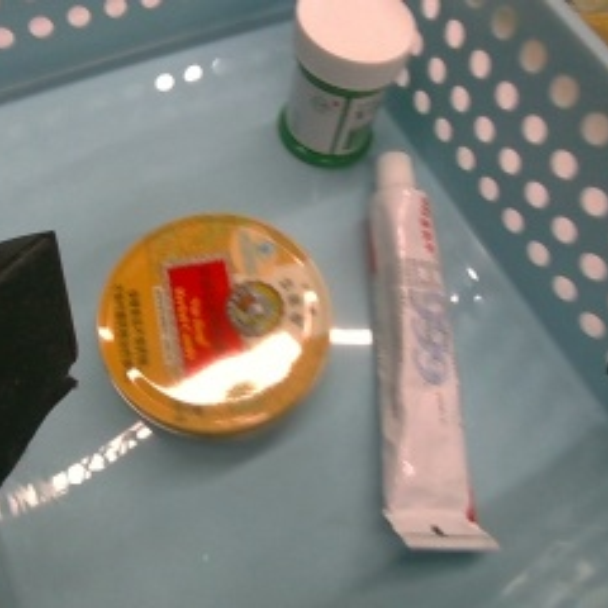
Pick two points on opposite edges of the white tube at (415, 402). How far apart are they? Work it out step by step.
Real size ≈ 11.8 cm
Edges: (374, 197), (445, 552)
Size in pixels = √((445 - 374)² + (552 - 197)²) = 362 px
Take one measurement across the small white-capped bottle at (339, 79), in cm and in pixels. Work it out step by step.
Real size ≈ 3.2 cm
Edges: (296, 73), (389, 88)
Size in pixels = √((389 - 296)² + (88 - 73)²) = 94 px
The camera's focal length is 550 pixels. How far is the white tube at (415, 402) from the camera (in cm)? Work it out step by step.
Distance = focal length · real size / size in pixels = 550 · 11.8 / 362 = 17.9 cm
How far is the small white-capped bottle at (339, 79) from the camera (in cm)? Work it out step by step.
Distance = focal length · real size / size in pixels = 550 · 3.2 / 94 = 18.7 cm
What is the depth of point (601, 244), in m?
0.166
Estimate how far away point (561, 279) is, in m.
0.185
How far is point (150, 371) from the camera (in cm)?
15.5
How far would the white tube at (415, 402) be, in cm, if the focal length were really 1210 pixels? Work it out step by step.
Distance = focal length · real size / size in pixels = 1210 · 11.8 / 362 = 39.4 cm
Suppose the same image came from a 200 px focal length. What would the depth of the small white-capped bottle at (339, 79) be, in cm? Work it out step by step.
Distance = focal length · real size / size in pixels = 200 · 3.2 / 94 = 6.8 cm
